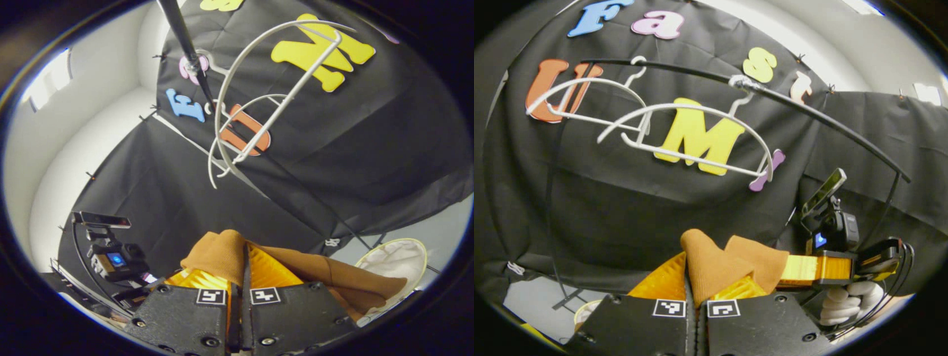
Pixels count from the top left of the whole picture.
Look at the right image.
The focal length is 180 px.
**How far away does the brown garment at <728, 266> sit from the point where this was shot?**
Around 104 millimetres

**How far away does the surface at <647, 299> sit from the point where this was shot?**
Around 63 millimetres

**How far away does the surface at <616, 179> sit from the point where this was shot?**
Around 609 millimetres

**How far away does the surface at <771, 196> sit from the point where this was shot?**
Around 928 millimetres

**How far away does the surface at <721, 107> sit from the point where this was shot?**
Around 700 millimetres

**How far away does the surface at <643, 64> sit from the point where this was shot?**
Around 281 millimetres

